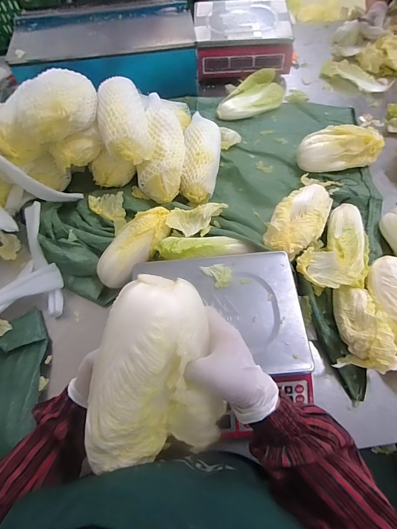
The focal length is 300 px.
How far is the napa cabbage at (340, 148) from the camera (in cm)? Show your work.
Edges: (296, 152), (385, 144)
True size ≈ 22.7 cm
Size in pixels = √((385 - 296)² + (152 - 144)²) = 89 px
Distance = focal length · true size / size in pixels = 300 · 22.7 / 89 = 76.5 cm
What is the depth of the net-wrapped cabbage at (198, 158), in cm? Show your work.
Edges: (199, 113), (192, 203)
True size ≈ 22.6 cm
Size in pixels = √((199 - 192)² + (203 - 113)²) = 90 px
Distance = focal length · true size / size in pixels = 300 · 22.6 / 90 = 75.3 cm
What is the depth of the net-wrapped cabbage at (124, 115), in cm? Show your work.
Edges: (112, 77), (134, 165)
True size ≈ 20.1 cm
Size in pixels = √((134 - 112)² + (165 - 77)²) = 91 px
Distance = focal length · true size / size in pixels = 300 · 20.1 / 91 = 66.3 cm
